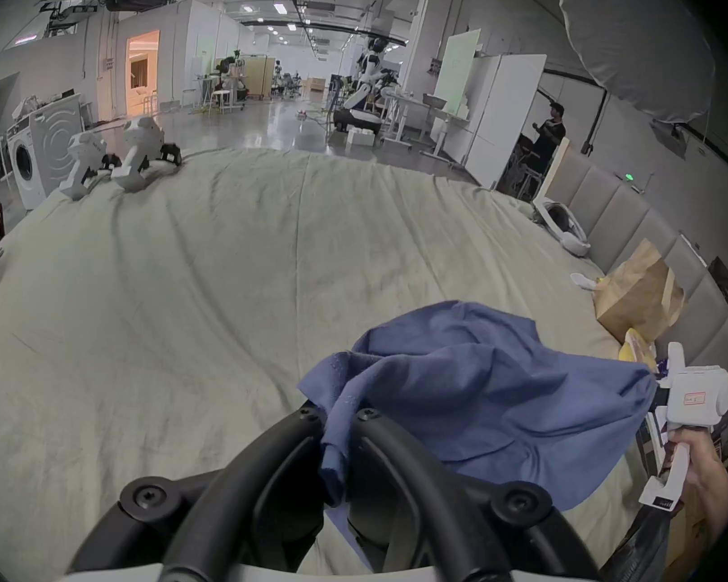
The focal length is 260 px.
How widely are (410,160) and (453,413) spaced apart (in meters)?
3.22

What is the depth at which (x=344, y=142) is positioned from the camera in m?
2.91

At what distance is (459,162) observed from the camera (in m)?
3.18

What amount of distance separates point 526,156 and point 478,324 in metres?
3.91

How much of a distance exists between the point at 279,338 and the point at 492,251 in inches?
19.36

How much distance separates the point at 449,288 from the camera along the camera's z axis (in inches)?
15.65

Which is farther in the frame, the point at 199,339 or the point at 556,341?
the point at 556,341

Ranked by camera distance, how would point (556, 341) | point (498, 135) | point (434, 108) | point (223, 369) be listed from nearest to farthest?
1. point (223, 369)
2. point (556, 341)
3. point (498, 135)
4. point (434, 108)

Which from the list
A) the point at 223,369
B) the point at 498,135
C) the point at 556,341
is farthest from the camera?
the point at 498,135

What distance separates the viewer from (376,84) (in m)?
2.84

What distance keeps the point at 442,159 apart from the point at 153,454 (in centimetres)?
398.3

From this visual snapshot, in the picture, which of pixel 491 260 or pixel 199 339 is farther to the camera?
pixel 491 260

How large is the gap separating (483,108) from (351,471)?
3785mm

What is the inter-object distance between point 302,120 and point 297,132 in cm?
95.1

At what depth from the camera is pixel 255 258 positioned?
0.34 metres

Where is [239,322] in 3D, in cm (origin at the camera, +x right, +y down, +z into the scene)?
(-13.7, 3.5, 25.9)

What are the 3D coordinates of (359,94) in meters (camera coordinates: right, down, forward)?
(0.006, -2.792, 2.928)

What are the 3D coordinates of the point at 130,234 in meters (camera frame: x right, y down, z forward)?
(-0.395, -0.097, 0.303)

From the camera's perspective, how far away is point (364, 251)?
0.41 meters

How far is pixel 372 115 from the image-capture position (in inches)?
121.29

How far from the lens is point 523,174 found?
300.6 cm

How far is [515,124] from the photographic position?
196.8 cm

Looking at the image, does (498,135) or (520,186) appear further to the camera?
(520,186)
